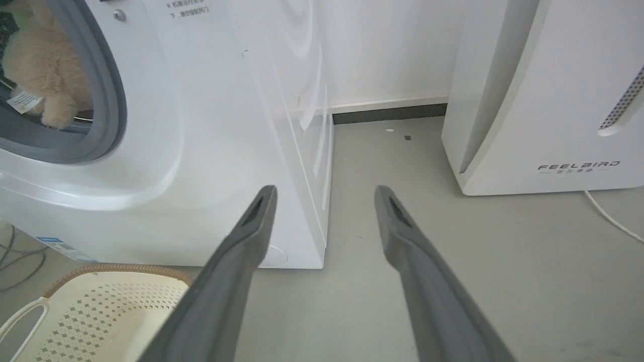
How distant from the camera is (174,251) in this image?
1.516ft

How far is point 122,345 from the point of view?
0.45 metres

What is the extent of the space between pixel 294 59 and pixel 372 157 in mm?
427

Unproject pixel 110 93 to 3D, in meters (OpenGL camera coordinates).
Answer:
(-0.209, 0.085, -0.242)

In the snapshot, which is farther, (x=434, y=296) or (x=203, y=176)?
(x=203, y=176)

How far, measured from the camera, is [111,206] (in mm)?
368

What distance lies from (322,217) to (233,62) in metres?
0.34

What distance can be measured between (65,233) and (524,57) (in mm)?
816

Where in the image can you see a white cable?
[609, 218]

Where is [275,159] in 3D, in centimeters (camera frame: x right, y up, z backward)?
(-4.7, 2.0, -26.6)

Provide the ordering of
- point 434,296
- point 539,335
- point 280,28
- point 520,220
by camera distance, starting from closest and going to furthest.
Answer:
1. point 434,296
2. point 280,28
3. point 539,335
4. point 520,220

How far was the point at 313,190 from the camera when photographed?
403 millimetres

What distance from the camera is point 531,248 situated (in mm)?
458

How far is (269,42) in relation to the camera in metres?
0.23

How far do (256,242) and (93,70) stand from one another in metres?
0.27

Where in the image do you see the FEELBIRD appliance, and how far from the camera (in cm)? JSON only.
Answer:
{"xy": [543, 100], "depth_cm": 35.0}

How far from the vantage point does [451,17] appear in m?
0.57

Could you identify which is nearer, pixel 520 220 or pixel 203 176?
pixel 203 176

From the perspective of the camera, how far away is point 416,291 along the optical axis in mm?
70

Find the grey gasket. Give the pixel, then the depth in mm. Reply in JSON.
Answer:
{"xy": [108, 100], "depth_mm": 248}

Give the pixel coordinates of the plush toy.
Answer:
(45, 66)
